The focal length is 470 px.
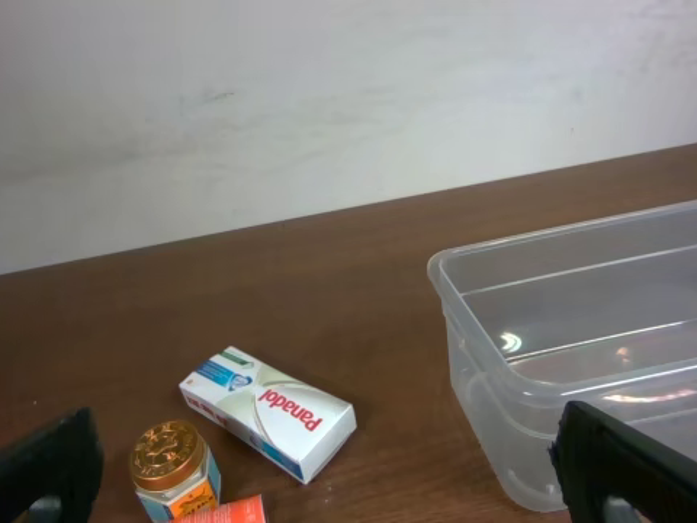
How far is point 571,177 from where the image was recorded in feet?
2.050

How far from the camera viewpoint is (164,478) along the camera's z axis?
0.234 m

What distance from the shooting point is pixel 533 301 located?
1.103 ft

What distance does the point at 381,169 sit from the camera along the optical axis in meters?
0.614

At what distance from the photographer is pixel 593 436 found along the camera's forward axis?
0.084 meters

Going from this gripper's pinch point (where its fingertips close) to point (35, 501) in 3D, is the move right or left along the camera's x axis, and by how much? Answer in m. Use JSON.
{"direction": "left", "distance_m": 0.046}

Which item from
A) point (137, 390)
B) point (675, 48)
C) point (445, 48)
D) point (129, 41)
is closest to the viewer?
point (137, 390)

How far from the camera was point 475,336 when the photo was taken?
0.240m

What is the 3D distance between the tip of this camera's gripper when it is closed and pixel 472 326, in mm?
164

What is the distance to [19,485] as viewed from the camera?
0.069 meters

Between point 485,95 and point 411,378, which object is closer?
point 411,378

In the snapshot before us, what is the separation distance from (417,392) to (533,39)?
0.469m

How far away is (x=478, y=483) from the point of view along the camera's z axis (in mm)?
269

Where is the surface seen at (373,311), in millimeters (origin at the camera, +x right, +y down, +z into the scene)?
(22, 45, 425)

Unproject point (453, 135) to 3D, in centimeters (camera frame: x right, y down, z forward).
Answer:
(13.5, -16.2, 61.2)

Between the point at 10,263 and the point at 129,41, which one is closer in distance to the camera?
the point at 129,41

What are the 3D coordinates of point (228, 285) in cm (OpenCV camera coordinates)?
(-12.7, 2.5, 49.4)

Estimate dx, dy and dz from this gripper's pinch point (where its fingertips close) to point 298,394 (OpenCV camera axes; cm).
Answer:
(-2.8, 5.2, 20.9)

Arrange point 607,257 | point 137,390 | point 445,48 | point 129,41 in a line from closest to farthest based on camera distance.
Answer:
1. point 607,257
2. point 137,390
3. point 129,41
4. point 445,48

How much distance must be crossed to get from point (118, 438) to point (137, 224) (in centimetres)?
33.2

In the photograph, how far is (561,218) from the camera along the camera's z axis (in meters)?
0.532

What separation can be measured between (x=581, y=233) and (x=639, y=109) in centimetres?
44.0

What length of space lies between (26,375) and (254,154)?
33.6cm

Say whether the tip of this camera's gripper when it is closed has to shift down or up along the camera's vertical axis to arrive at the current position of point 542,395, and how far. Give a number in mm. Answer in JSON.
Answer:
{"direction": "down", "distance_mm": 26}

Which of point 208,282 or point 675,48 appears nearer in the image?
point 208,282

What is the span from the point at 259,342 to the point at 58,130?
1.183 ft

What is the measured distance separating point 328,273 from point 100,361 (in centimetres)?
22.8
